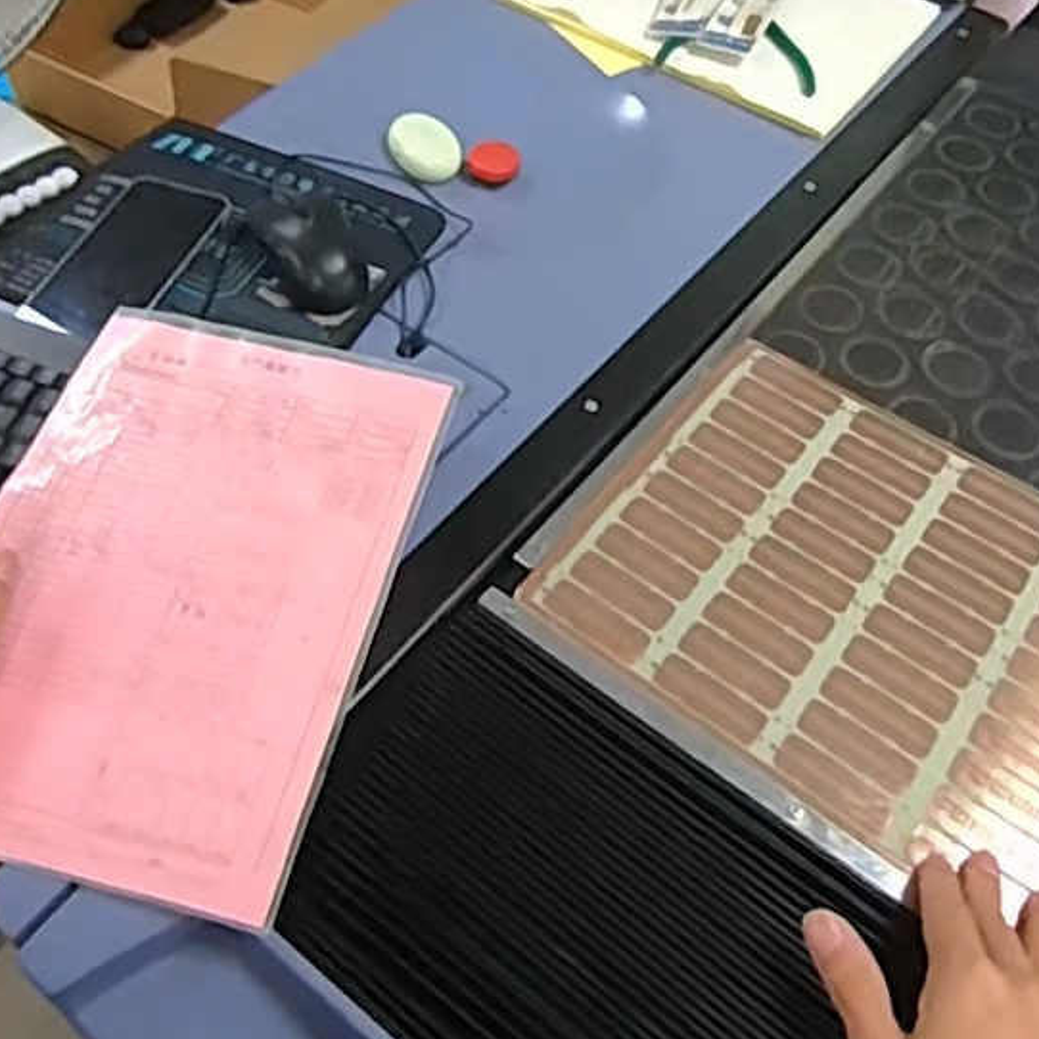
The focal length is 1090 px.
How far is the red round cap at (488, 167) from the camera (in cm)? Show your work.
Opposite edges: (463, 163), (521, 163)
Physical span ≈ 4.4 cm
Span in pixels = 521 − 463 = 58 px
Depth = focal length × physical span ÷ span in pixels = 1090 × 4.4 ÷ 58 = 82.7 cm
